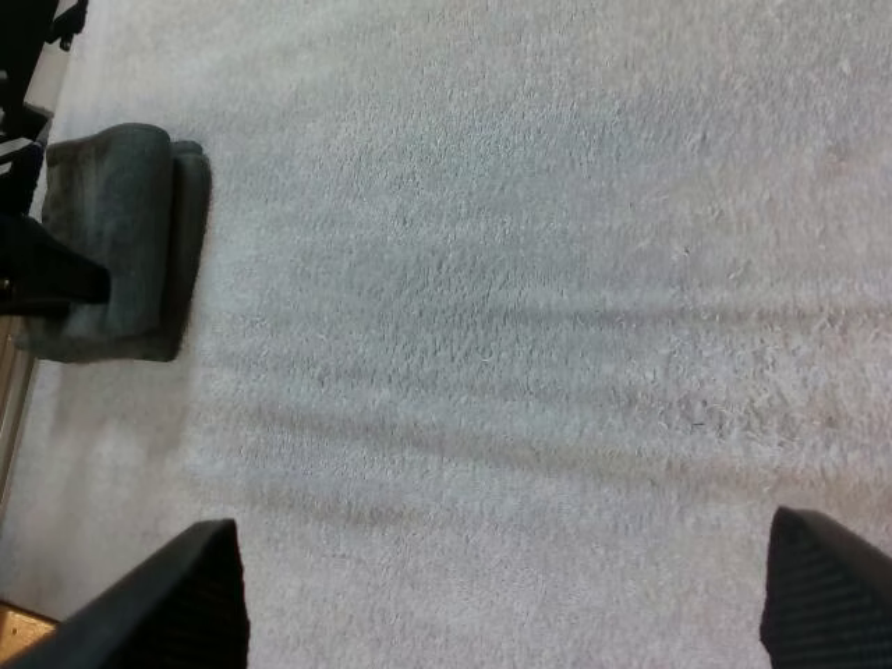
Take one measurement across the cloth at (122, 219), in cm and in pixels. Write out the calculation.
Actual span ≈ 16.4 cm
Opposite edges: (102, 358), (136, 124)
Span in the image = √((136 − 102)² + (358 − 124)²) = 236 px
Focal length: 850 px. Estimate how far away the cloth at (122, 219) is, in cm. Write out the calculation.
Depth = focal length × actual span ÷ span in the image = 850 × 16.4 ÷ 236 = 59.1 cm
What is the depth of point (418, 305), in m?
0.459
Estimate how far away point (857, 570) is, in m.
0.087
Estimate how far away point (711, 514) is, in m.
0.345
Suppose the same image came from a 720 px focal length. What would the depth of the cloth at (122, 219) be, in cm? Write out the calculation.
Depth = focal length × actual span ÷ span in the image = 720 × 16.4 ÷ 236 = 50.0 cm
